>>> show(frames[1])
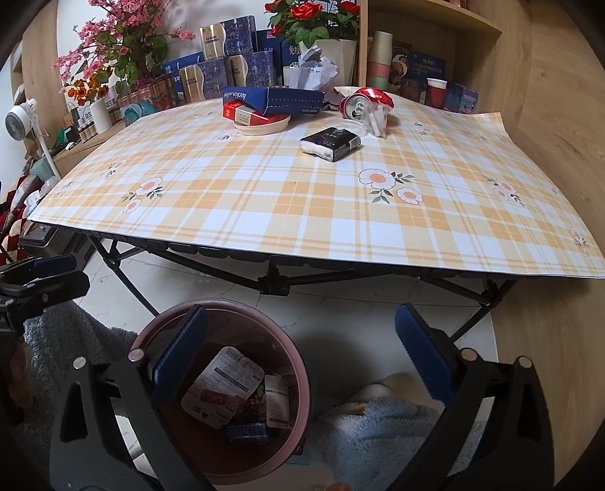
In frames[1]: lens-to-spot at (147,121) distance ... 528 millimetres
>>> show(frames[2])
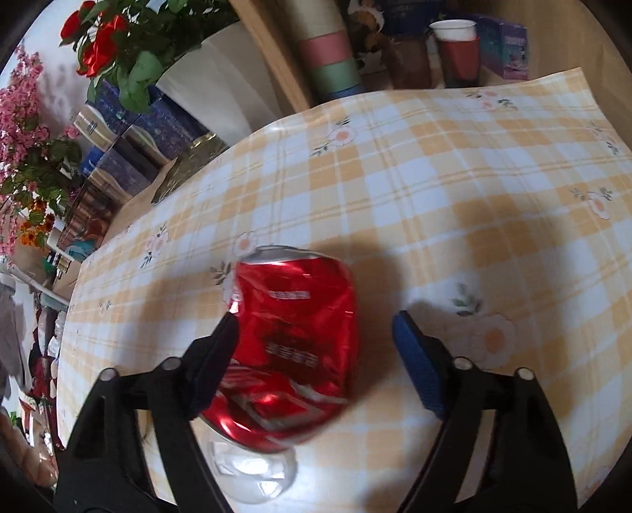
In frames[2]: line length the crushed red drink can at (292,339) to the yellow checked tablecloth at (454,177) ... 158 millimetres
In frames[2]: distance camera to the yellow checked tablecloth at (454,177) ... 156 millimetres
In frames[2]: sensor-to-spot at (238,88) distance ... 250 millimetres
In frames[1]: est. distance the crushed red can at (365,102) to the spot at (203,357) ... 518 millimetres
